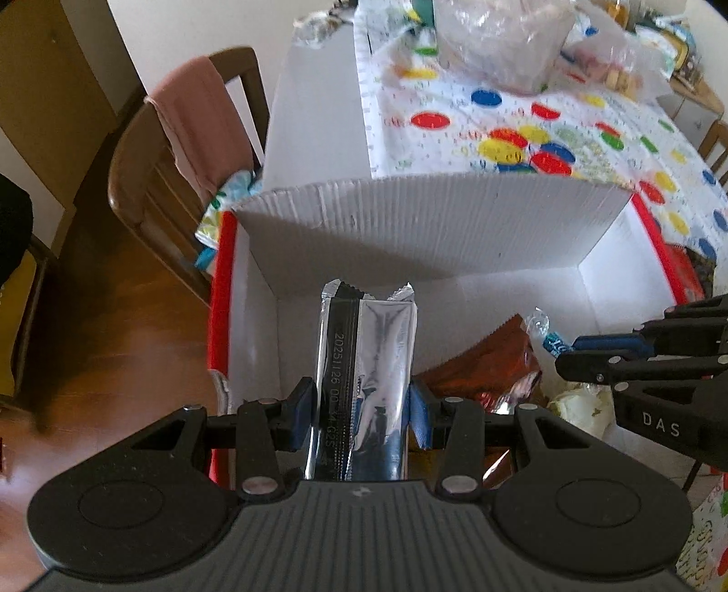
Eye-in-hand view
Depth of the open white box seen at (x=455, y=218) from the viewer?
20.0 cm

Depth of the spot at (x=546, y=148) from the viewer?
33.1 cm

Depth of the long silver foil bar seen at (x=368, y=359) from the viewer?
12.9 cm

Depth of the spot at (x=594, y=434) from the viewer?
16.4 cm

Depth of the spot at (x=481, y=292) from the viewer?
25.4 cm

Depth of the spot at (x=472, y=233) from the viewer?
21.4 cm

